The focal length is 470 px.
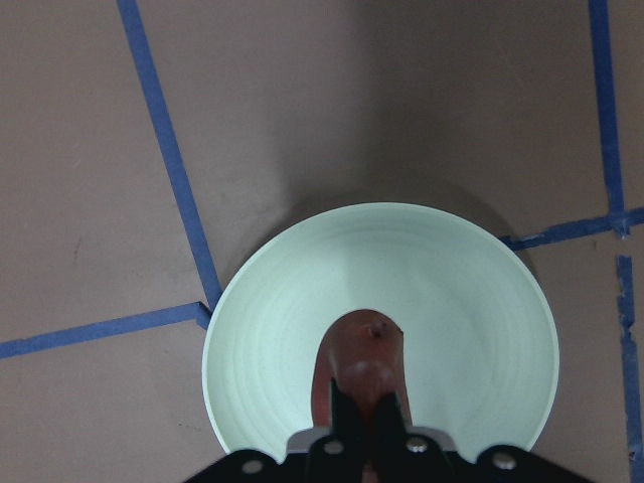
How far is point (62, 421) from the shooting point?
295mm

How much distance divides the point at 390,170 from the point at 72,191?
0.593 feet

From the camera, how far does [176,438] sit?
29.9cm

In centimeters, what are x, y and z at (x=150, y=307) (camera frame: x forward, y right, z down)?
(27.9, -10.6, 4.0)

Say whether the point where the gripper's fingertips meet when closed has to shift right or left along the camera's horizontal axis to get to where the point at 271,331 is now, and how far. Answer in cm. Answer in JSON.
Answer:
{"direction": "left", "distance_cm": 4.5}

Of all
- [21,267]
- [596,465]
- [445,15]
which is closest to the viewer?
[445,15]

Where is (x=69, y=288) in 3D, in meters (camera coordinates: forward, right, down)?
(0.276, -0.152, 0.028)

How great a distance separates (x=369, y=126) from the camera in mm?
258

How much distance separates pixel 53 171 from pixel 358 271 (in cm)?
18.1

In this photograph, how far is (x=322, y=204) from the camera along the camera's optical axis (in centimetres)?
26.7

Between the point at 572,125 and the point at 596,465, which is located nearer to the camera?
the point at 572,125

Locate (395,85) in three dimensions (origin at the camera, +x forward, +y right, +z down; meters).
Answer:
(0.253, 0.038, -0.085)

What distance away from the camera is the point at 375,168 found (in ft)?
0.863

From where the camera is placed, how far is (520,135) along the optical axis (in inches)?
10.23

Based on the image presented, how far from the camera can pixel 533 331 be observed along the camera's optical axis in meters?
0.267

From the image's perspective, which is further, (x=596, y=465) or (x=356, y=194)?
(x=596, y=465)

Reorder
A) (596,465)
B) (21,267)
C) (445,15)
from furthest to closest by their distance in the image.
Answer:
(596,465)
(21,267)
(445,15)

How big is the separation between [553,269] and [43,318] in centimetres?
30.8

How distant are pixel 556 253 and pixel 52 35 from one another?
30.6 centimetres

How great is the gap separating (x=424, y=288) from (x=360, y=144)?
92 mm

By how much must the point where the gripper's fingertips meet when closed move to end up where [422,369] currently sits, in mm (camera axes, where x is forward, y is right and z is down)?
(126, 47, 21)

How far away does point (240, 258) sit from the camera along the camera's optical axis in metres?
0.274

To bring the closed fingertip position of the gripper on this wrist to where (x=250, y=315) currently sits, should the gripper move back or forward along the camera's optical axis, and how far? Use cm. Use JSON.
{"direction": "forward", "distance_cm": 10.8}

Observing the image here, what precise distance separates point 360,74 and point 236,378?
0.611 ft

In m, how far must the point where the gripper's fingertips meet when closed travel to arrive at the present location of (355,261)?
0.119

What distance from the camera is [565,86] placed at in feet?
0.835

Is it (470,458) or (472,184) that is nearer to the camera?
(472,184)
